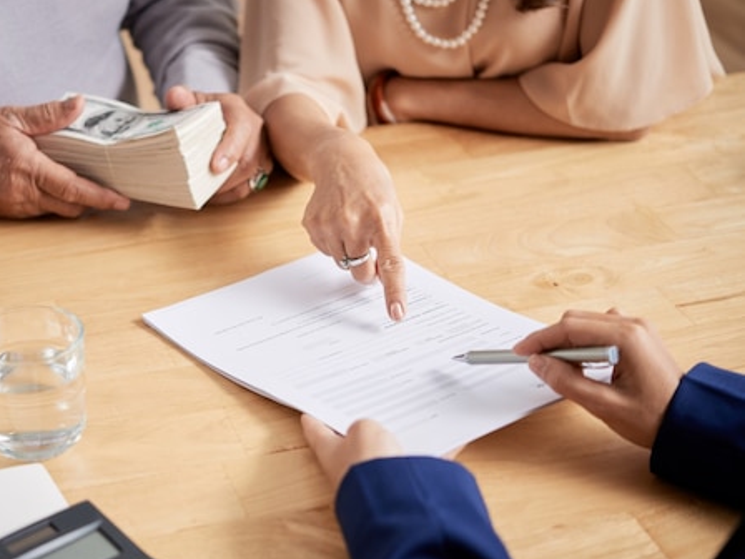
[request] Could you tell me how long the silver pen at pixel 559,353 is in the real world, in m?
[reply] Around 0.12m.
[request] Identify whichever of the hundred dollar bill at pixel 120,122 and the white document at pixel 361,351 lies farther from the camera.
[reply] The hundred dollar bill.
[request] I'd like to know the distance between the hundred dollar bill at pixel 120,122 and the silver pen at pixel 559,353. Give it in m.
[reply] Around 0.50m.
